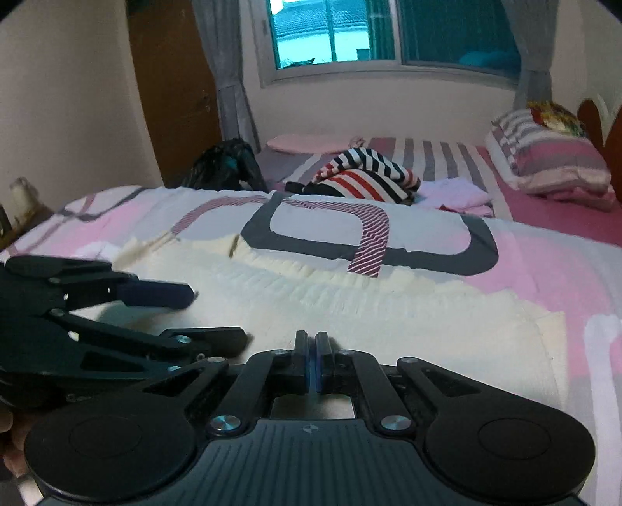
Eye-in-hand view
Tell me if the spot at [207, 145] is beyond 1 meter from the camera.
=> Yes.
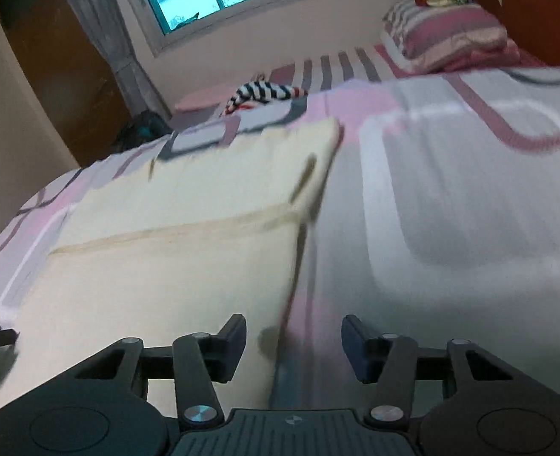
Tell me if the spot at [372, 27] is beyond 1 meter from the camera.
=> Yes.
